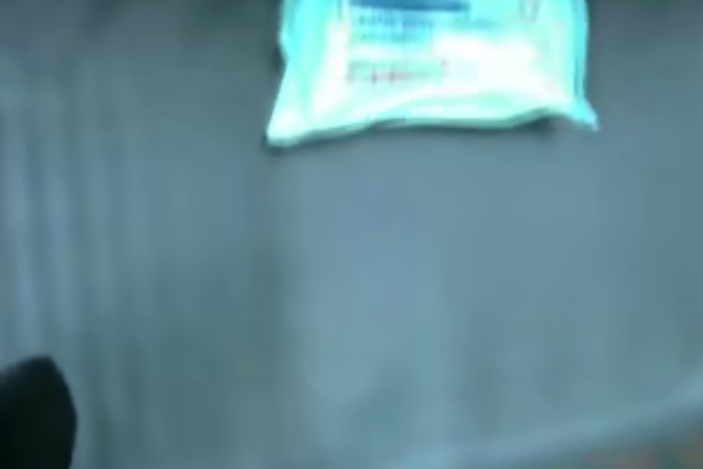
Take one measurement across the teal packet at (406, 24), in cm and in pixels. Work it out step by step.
Real span: about 12.1 cm
Opposite edges: (279, 32), (588, 14)
Apparent span = sqrt((588 - 279)^2 + (32 - 14)^2) = 310 px
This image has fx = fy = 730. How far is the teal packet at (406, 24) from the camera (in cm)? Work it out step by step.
Depth = focal length * real span / apparent span = 730 * 12.1 / 310 = 28.5 cm
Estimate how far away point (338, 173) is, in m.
0.282
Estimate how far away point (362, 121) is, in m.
0.262
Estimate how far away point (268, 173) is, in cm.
27.4
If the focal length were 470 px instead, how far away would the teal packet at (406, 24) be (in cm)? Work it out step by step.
Depth = focal length * real span / apparent span = 470 * 12.1 / 310 = 18.3 cm
